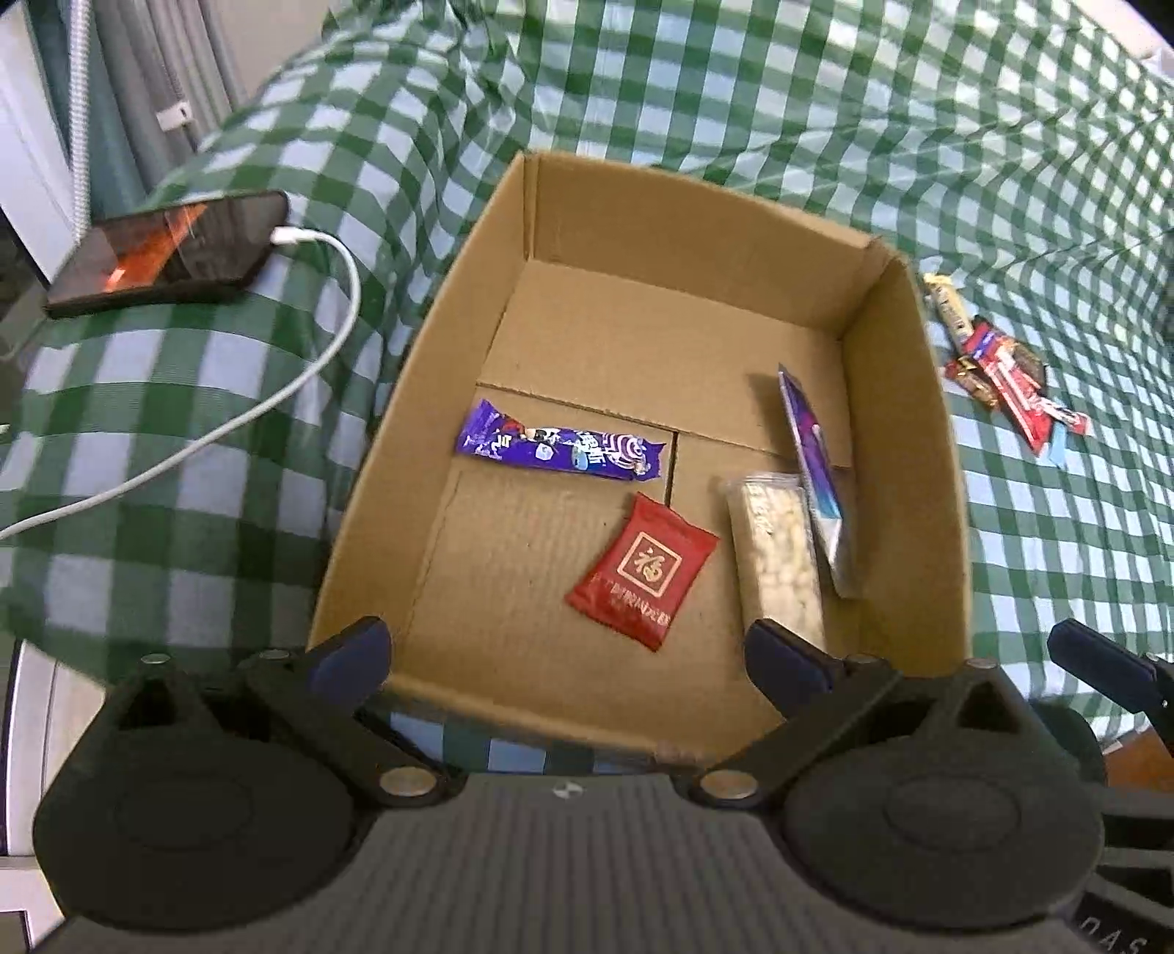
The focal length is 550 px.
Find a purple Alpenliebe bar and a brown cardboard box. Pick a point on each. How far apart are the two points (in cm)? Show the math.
Purple Alpenliebe bar: at (491, 435), depth ≈ 30.8 cm
Brown cardboard box: at (605, 296), depth ≈ 39.5 cm
Difference across the image ≈ 13.6 cm
Depth difference = 39.5 − 30.8 = 8.7 cm
Distance = √(difference across the image² + depth difference²) = √(13.6² + 8.7²) = 16.1 cm
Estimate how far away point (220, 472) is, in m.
0.207
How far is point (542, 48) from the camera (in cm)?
43.8
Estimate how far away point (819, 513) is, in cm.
30.6
